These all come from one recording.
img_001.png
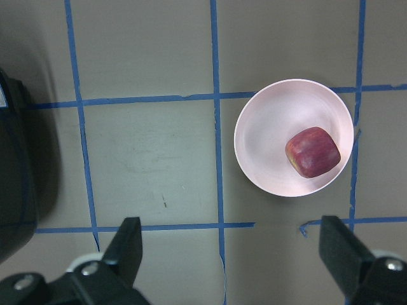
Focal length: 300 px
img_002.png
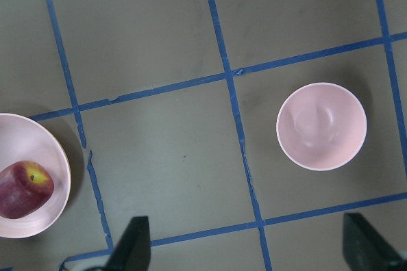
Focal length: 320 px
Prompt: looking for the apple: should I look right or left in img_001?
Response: Right.

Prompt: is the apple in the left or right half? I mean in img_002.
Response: Left.

